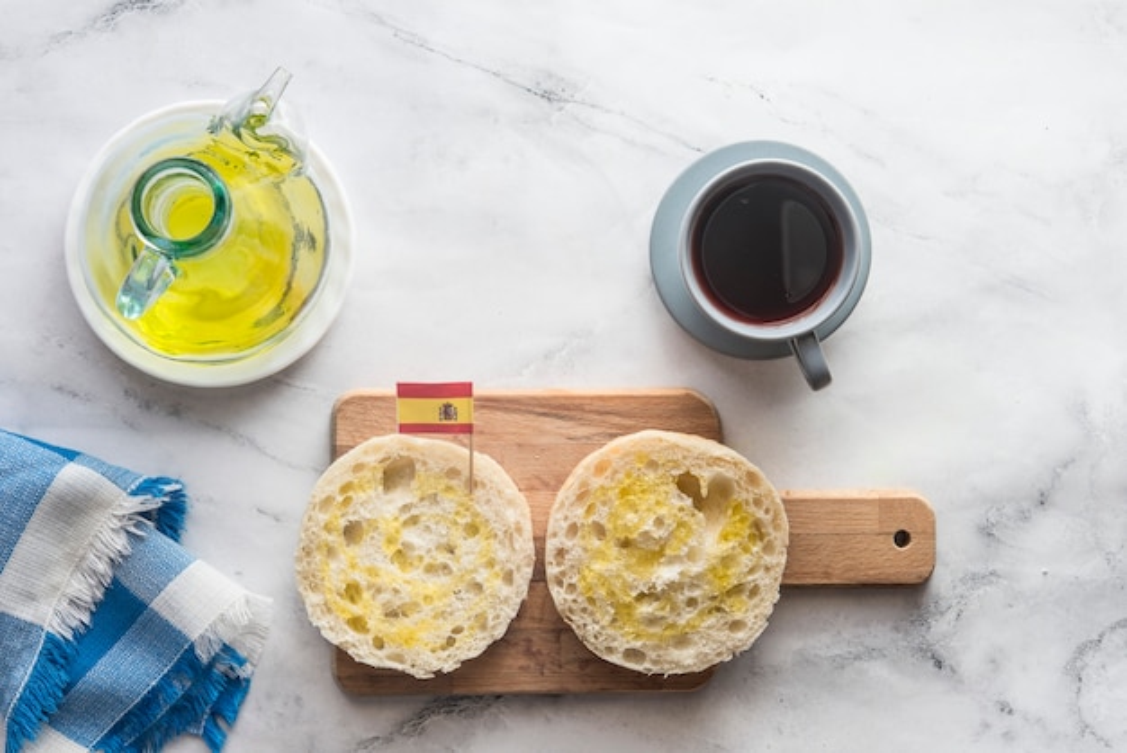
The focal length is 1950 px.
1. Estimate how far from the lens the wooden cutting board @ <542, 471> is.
91.6 cm
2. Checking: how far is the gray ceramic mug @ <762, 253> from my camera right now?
87.7 cm
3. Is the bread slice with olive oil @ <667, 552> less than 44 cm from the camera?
no
